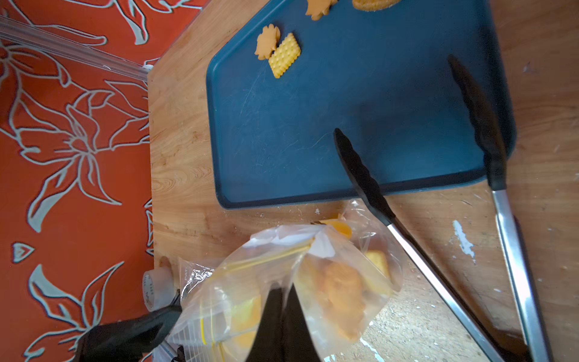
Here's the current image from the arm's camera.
Q1. Estimate the true distance between pixel (217, 71) and pixel (159, 97). Measure in meters. Tell me briefly.
A1. It's about 0.306 metres.

Q2. Let me know the depth of pixel (446, 105). Measure in meters. Tell me briefly.
A2. 0.174 metres, roughly.

Q3. How far is pixel (68, 167) from where the picture was taken? Measure in meters. Tell me briefly.
A3. Maybe 0.542 metres.

Q4. If you measured from the camera, would pixel (159, 97) or pixel (376, 131) be closer? Tell me briefly.
A4. It's pixel (376, 131).

Q5. camera to pixel (217, 71) distance pls
Measure in meters. Tell me briefly.
A5. 0.392 metres, roughly.

Q6. What is the Euclidean distance between pixel (68, 167) and pixel (490, 253)? Measure in meters. Tell me briefly.
A6. Estimated: 0.835 metres.

Q7. Where along the depth axis is pixel (490, 253), counting from the camera? Measure in meters. Tell me briefly.
A7. 0.160 metres.

Q8. I'd like the distance from the camera to pixel (450, 292). Measure in meters. Tell me briefly.
A8. About 0.160 metres.

